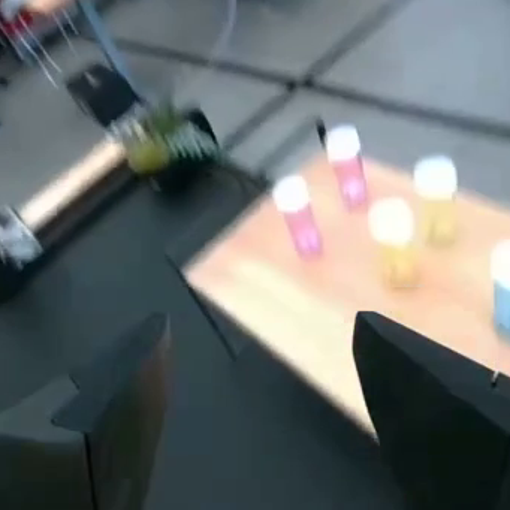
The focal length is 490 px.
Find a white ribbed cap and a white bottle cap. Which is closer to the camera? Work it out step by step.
White ribbed cap: pixel (343, 142), depth ≈ 38.9 cm
White bottle cap: pixel (389, 213), depth ≈ 32.7 cm
Compare the depths: 32.7 < 38.9
Closer to the camera: white bottle cap
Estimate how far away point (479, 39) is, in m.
2.163
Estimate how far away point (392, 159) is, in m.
1.881
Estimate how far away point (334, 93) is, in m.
2.309
